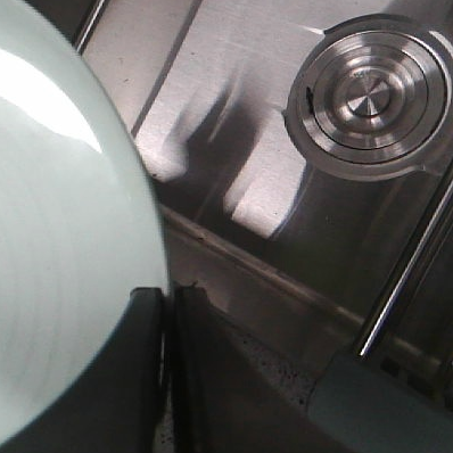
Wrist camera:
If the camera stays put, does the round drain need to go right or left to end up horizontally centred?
left
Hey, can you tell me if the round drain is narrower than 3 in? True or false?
False
